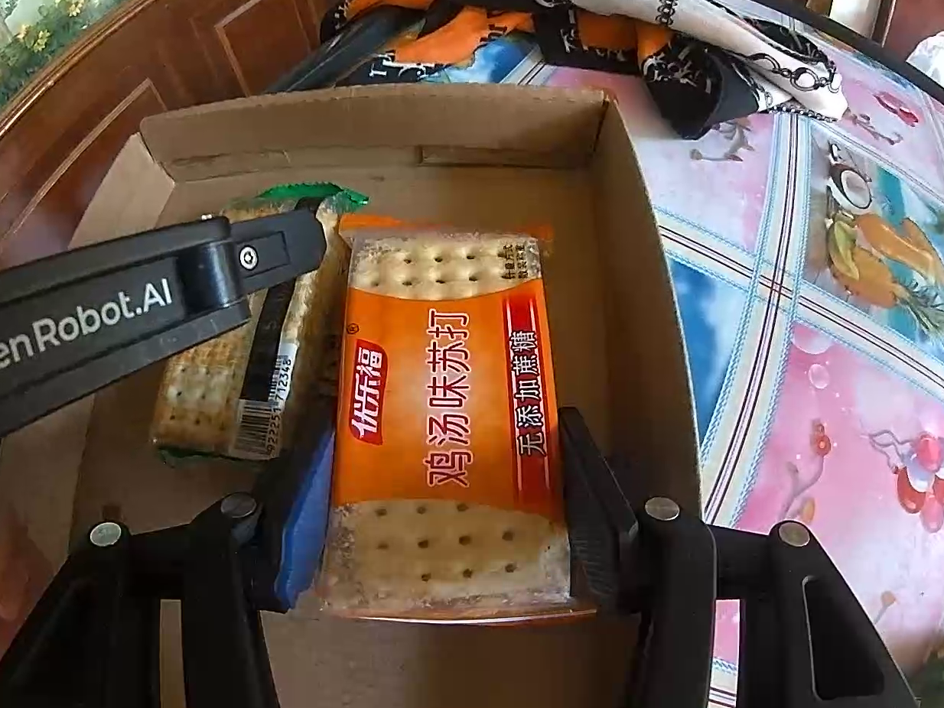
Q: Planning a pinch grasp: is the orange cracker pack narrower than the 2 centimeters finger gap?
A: no
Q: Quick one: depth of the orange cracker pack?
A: 9.6 centimeters from the camera.
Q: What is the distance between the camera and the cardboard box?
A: Looks like 17.9 centimeters.
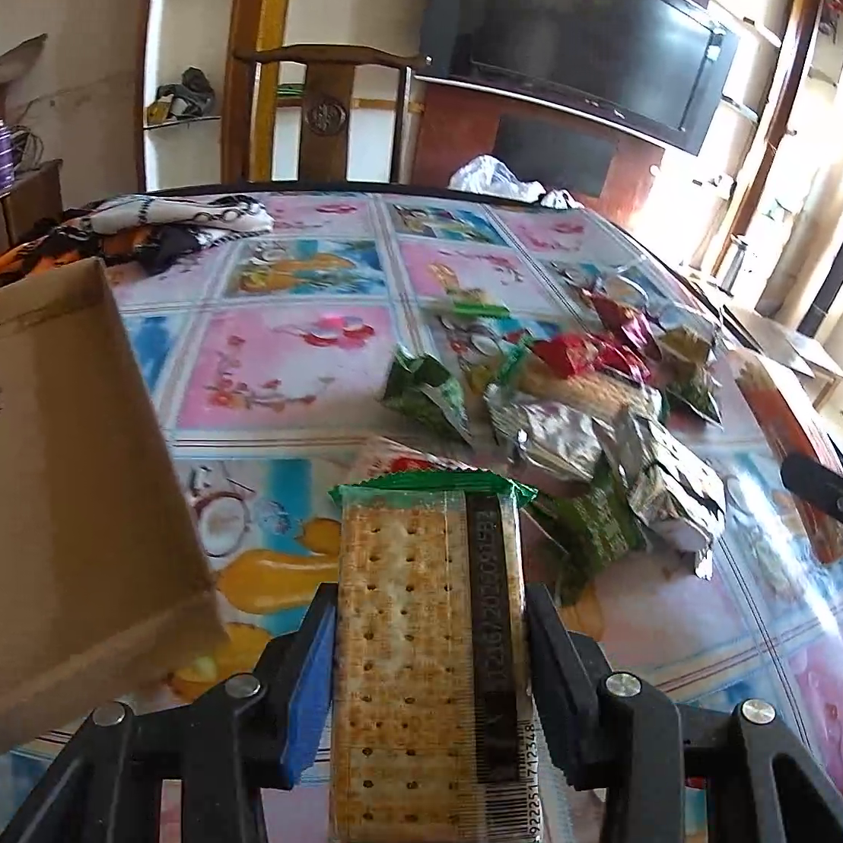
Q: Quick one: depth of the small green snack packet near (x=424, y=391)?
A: 20.8 centimeters from the camera.
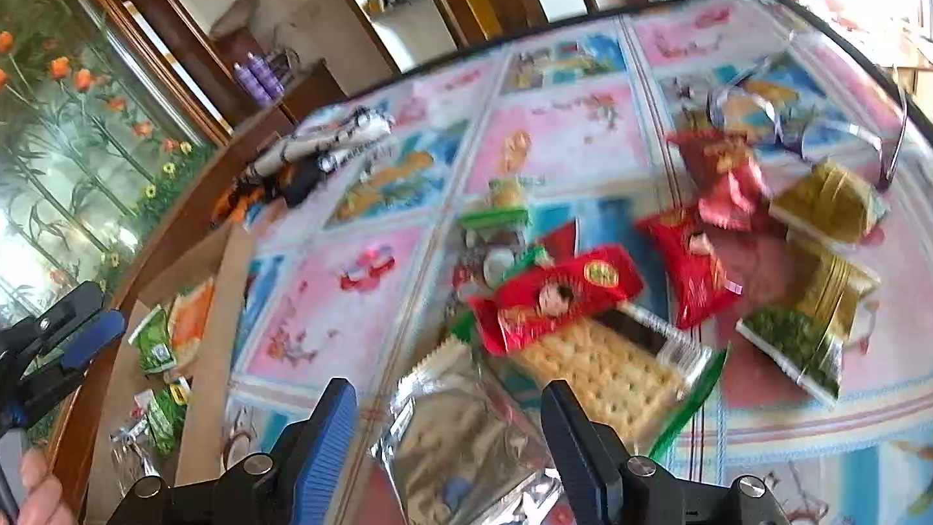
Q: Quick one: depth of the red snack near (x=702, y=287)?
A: 13.8 centimeters from the camera.
